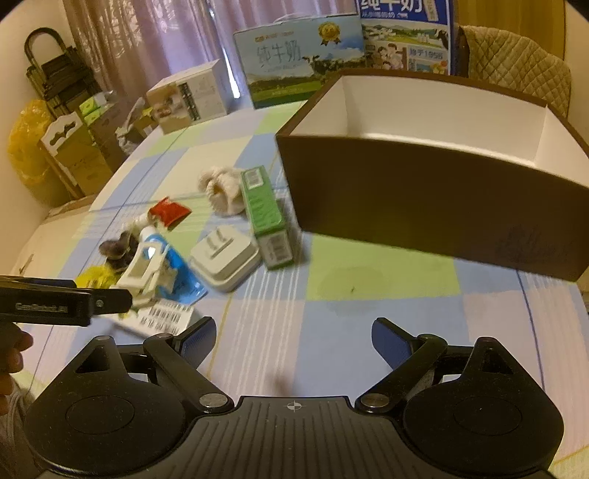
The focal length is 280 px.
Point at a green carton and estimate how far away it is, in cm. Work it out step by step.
Position in the image: (268, 225)
Opposite edges: (250, 223), (280, 211)
Apparent size = √((280 - 250)² + (223 - 211)²) = 32 px
Actual size ≈ 3.0 cm
Depth = focal length · actual size / apparent size = 280 · 3.0 / 32 = 26.2 cm
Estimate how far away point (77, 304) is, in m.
0.13
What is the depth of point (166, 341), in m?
0.09
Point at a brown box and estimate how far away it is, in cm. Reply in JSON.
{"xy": [465, 168], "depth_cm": 17.3}
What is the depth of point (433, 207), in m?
0.21
